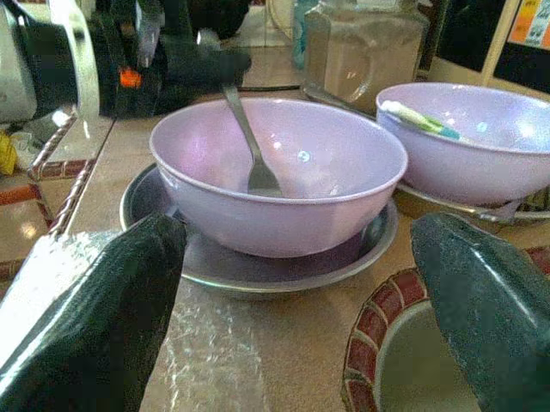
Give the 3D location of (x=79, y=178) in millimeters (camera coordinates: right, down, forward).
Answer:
(-167, -19, 293)

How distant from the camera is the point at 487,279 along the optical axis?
0.066 metres

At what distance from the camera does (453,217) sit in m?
0.087

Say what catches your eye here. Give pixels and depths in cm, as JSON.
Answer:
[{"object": "bowl", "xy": [284, 227], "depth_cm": 15.3}]

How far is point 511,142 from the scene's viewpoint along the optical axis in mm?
269

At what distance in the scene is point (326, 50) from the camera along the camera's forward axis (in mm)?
371

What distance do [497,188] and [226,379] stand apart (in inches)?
7.52

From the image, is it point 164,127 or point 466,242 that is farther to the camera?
point 164,127

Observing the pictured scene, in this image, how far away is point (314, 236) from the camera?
15.8 cm

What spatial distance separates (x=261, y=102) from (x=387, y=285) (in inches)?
6.07

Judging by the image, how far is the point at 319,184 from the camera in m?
0.230

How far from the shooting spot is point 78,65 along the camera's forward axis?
18.3 cm

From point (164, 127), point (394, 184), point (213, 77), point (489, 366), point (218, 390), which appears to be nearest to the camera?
point (489, 366)

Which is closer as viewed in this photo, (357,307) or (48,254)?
(357,307)

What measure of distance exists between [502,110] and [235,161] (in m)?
0.226

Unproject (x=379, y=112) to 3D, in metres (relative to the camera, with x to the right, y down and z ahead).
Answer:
(0.073, -0.063, 0.244)

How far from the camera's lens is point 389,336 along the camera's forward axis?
177mm

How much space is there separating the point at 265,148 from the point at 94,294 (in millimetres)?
200
